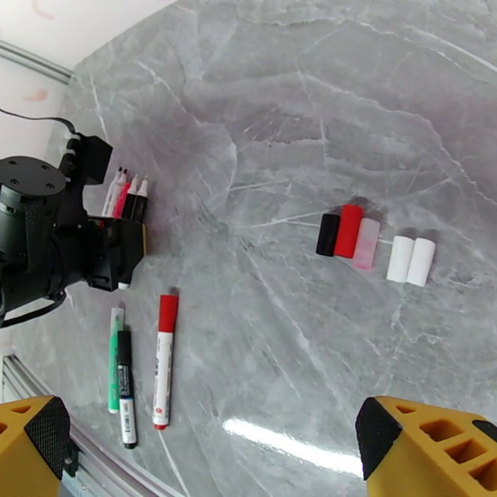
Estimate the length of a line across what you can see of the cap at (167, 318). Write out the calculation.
Physical size ≈ 3.8 cm
Endpoints: (166, 332), (169, 295)
Size in the image = √((169 - 166)² + (332 - 295)²) = 37 px
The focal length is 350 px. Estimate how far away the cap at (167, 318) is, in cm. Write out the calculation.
Distance = focal length × physical size / size in the image = 350 × 3.8 / 37 = 35.9 cm
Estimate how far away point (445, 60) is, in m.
0.203
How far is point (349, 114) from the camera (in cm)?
26.2
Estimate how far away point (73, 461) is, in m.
0.433
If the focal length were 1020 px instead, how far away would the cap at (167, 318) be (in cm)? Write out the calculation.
Distance = focal length × physical size / size in the image = 1020 × 3.8 / 37 = 104.8 cm
